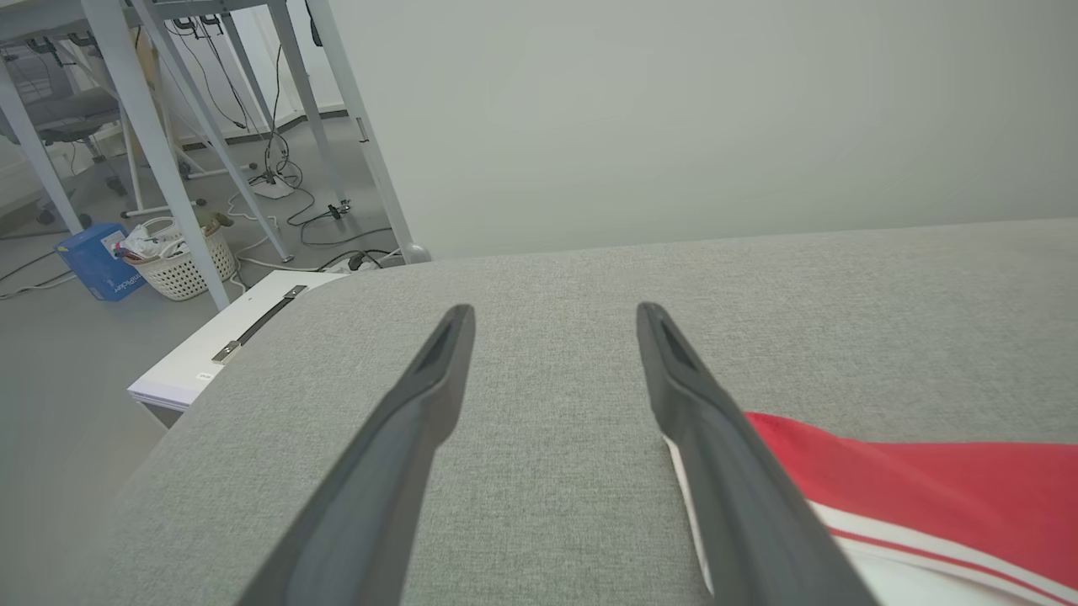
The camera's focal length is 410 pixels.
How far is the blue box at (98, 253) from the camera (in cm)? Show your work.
True size ≈ 22.4 cm
Opposite edges: (85, 230), (123, 297)
Apparent size = √((123 − 85)² + (297 − 230)²) = 77 px
Depth = focal length × true size ÷ apparent size = 410 × 22.4 ÷ 77 = 119.3 cm
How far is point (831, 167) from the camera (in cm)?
54.1
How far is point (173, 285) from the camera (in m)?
1.15
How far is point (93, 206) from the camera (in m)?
2.02
